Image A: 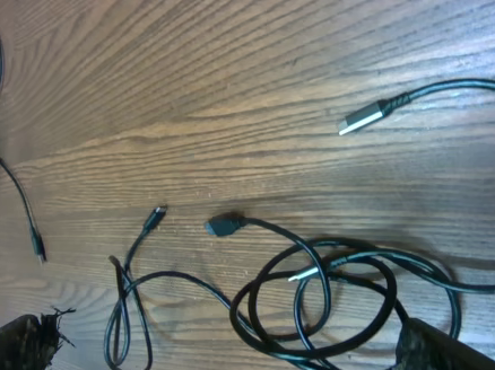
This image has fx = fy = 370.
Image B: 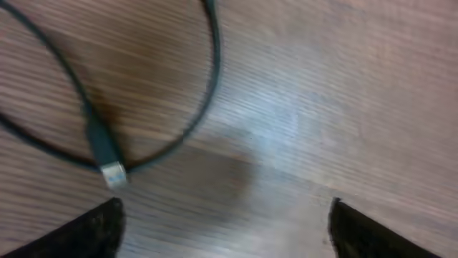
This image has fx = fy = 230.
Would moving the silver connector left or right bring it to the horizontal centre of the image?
right
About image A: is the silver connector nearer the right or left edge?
right
